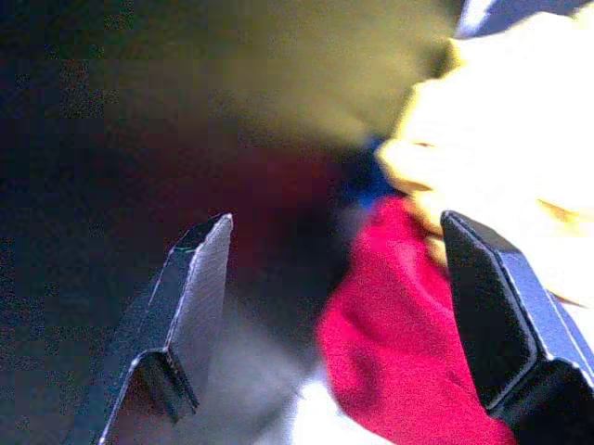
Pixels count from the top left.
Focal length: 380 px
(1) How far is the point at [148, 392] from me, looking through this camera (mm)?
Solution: Roughly 69 mm
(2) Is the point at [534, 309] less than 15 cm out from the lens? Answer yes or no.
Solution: Yes
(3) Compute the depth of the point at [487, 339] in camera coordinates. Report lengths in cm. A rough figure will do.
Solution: Roughly 8 cm
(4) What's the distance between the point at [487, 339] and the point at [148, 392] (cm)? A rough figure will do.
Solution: Roughly 7 cm
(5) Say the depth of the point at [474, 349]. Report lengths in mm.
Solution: Roughly 87 mm
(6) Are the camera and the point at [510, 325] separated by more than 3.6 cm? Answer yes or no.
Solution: Yes
